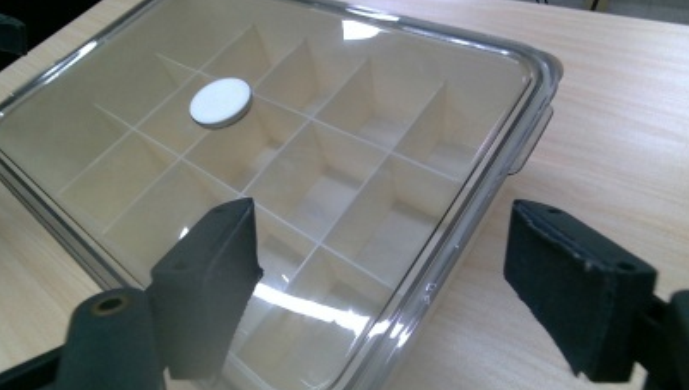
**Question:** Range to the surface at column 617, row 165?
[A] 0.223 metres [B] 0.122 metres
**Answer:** [A] 0.223 metres

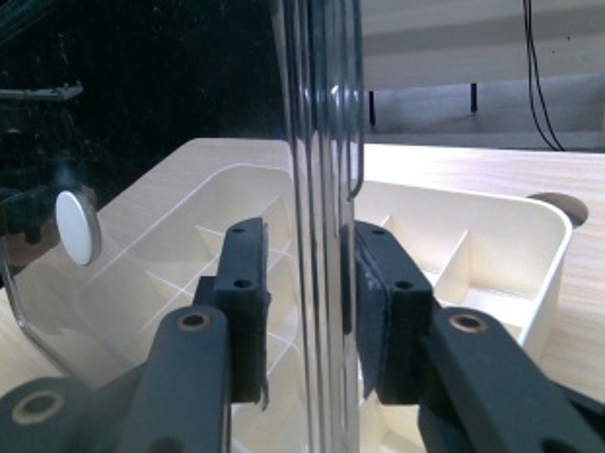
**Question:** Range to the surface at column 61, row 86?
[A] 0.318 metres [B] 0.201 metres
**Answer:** [B] 0.201 metres

